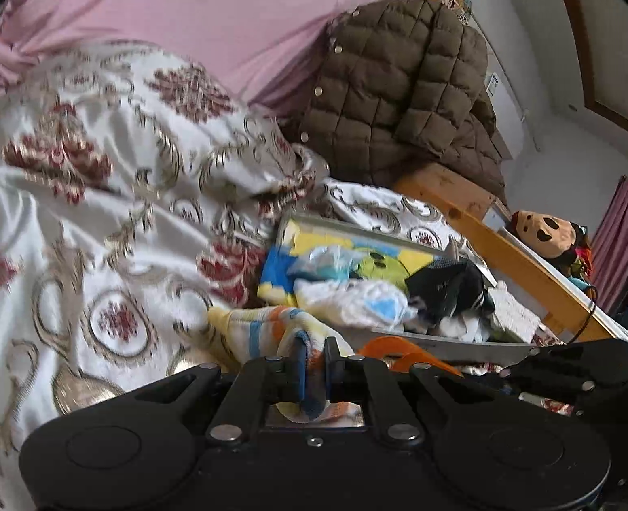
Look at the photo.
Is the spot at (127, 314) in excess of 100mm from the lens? yes
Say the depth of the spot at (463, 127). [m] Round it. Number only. 0.72
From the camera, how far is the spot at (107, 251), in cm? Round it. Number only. 27
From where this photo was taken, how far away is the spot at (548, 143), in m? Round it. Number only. 2.20
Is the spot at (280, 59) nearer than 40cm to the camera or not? no
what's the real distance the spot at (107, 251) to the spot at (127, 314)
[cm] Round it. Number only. 10
